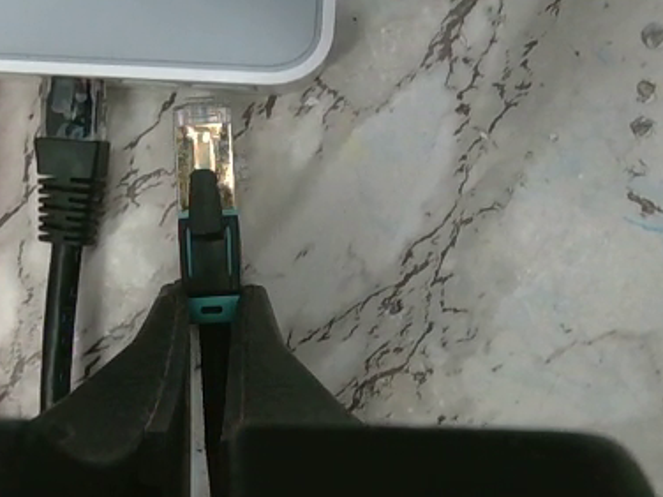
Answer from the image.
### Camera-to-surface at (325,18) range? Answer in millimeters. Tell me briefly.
The depth is 124 mm.

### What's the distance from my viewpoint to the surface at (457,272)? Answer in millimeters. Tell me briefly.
154 mm, roughly.

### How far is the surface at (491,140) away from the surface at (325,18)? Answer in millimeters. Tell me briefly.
That's roughly 48 mm.

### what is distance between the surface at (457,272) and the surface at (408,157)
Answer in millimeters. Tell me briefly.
approx 27 mm

